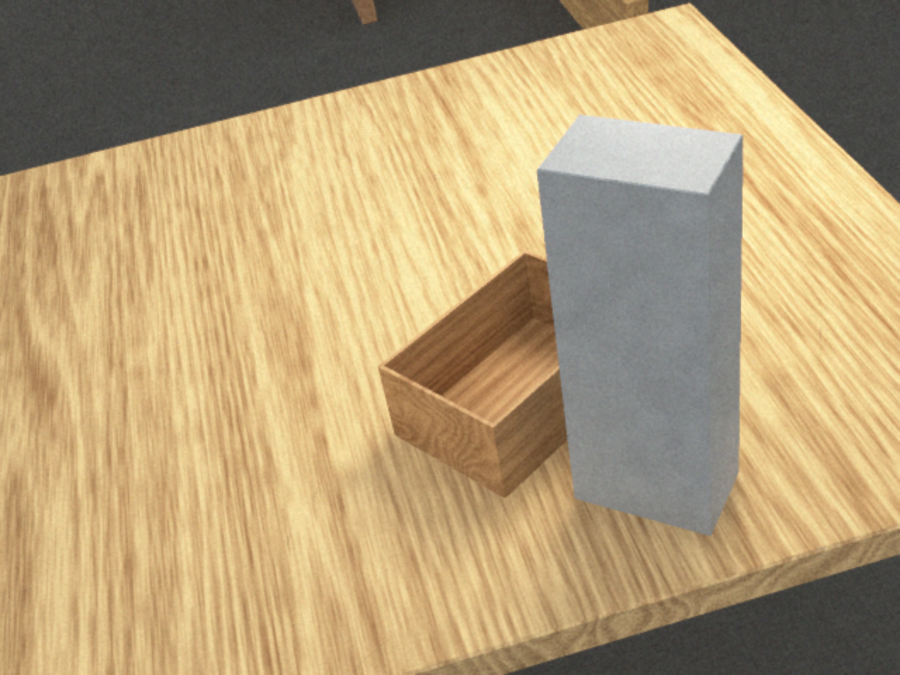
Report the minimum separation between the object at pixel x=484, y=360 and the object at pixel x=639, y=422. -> 2 centimeters.
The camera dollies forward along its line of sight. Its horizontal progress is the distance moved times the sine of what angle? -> 51 deg.
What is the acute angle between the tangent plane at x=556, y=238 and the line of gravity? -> 0 deg.
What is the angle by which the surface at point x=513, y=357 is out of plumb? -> 90 deg.
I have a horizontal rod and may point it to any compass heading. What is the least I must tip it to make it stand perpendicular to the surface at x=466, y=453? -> 0 deg.
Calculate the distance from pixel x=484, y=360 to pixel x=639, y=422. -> 21 centimeters.
